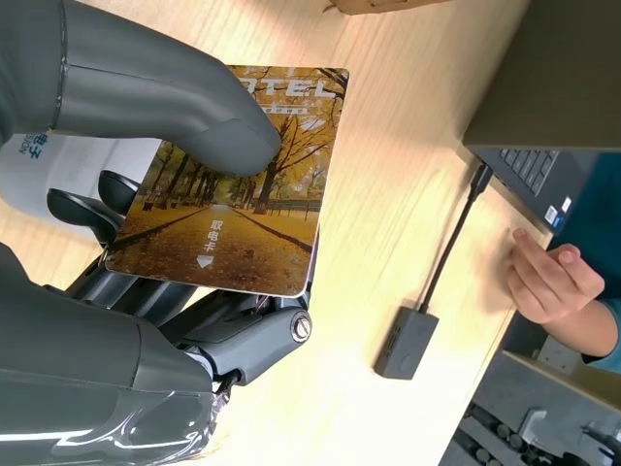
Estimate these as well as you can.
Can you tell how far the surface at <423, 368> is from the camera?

around 45.9 cm

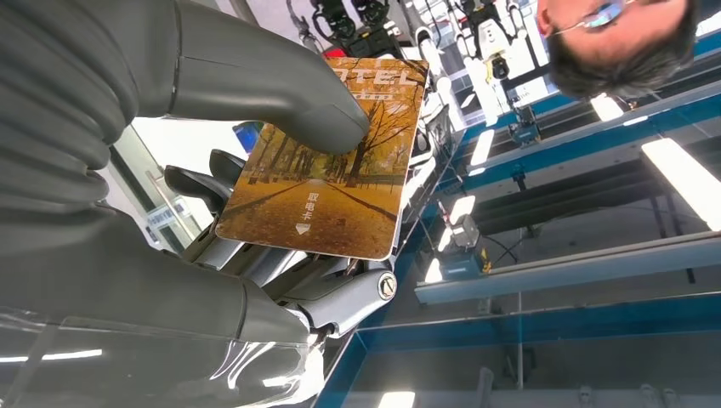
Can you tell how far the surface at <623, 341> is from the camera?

around 190.5 cm

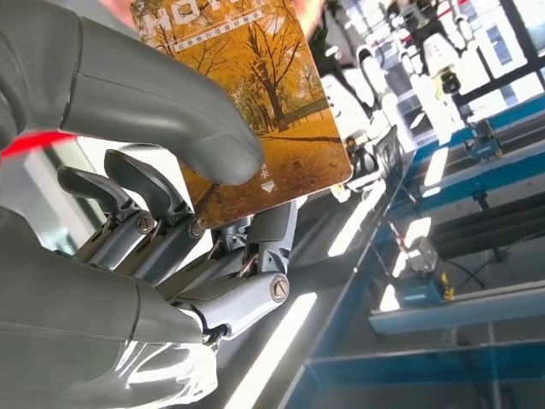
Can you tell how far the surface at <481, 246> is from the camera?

around 329.7 cm

